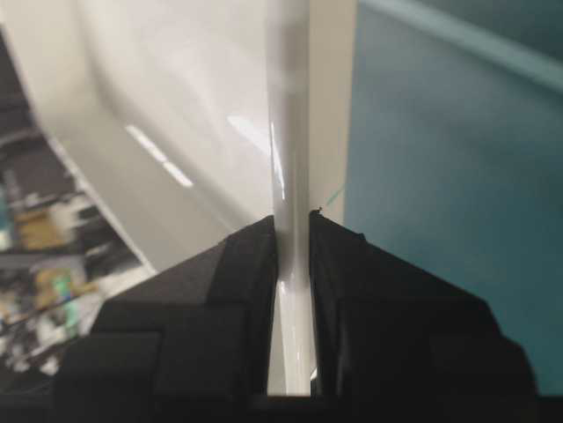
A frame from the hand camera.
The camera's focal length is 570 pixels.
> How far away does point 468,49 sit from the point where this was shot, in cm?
I'd estimate 37.1 centimeters.
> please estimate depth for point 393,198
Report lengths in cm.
Estimated at 48.1 centimeters.
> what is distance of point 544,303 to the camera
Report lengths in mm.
Around 394 millimeters.
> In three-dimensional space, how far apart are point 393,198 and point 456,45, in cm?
My estimate is 14.4 centimeters.
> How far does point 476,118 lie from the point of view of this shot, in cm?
Approximately 38.3 centimeters.
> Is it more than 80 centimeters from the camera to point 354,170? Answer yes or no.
no
